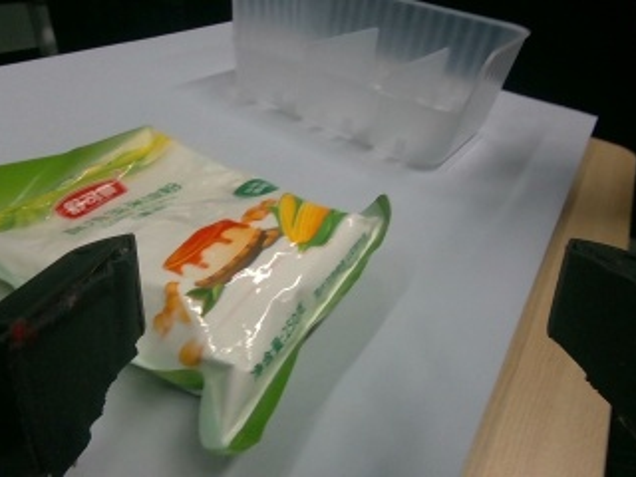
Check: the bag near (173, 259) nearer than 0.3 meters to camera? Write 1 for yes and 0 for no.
1
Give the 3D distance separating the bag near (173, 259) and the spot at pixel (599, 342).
0.147 meters
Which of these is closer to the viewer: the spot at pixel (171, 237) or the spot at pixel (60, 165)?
the spot at pixel (171, 237)
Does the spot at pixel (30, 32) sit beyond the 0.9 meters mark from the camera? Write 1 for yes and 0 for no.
1
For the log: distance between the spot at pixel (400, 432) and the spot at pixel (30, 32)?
1.910 meters
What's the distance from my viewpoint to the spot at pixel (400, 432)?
0.171 meters
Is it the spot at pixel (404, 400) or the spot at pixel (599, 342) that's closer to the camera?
the spot at pixel (599, 342)
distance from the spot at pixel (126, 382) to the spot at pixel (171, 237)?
0.062 meters
